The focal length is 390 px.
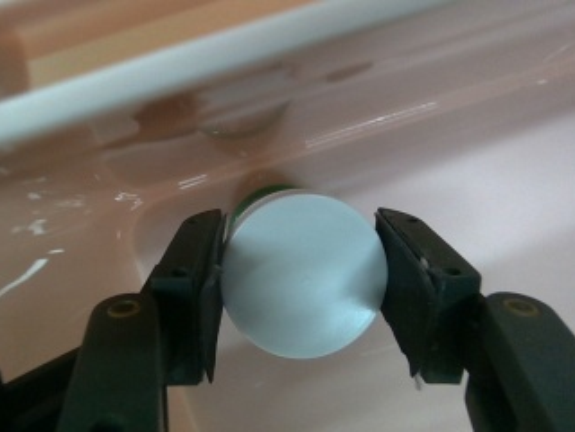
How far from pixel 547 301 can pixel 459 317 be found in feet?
0.396

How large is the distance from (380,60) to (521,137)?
0.066 meters

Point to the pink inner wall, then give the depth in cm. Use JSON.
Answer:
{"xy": [453, 87], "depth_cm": 15.4}

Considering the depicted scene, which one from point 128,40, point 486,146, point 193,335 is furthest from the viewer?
point 486,146

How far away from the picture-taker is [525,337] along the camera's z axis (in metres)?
0.064

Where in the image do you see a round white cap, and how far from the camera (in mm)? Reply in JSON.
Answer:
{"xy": [304, 278], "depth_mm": 92}

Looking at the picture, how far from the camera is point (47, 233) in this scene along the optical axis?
148 mm

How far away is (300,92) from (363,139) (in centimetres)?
3.0

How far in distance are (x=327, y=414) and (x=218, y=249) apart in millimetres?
112

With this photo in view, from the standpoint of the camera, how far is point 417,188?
15.9cm

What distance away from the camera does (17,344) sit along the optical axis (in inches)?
6.01

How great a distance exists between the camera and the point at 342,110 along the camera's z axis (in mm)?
151

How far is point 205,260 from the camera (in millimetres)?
83

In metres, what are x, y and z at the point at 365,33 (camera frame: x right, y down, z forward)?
(0.028, -0.067, 0.144)

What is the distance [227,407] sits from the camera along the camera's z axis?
0.163 metres

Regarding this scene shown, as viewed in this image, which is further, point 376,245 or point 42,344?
point 42,344

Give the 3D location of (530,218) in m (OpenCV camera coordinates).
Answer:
(0.099, 0.001, 0.165)

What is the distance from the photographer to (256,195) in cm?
15.0

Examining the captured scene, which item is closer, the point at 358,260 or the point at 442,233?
the point at 358,260
